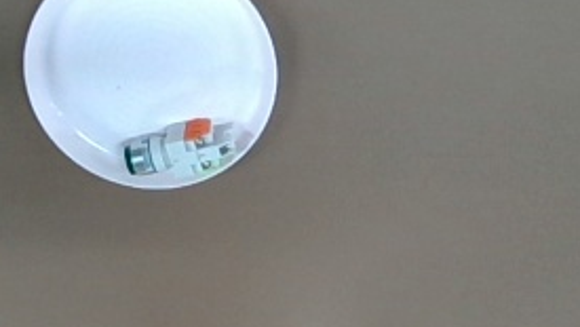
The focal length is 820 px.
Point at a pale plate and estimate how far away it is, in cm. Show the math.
Position in the image: (146, 43)
Edges: (24, 70), (277, 70)
Span in pixels = 277 − 24 = 253 px
True span ≈ 18.4 cm
Depth = focal length × true span / span in pixels = 820 × 18.4 / 253 = 59.6 cm
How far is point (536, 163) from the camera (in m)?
0.653
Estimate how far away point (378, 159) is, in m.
0.647
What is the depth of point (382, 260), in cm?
68.4
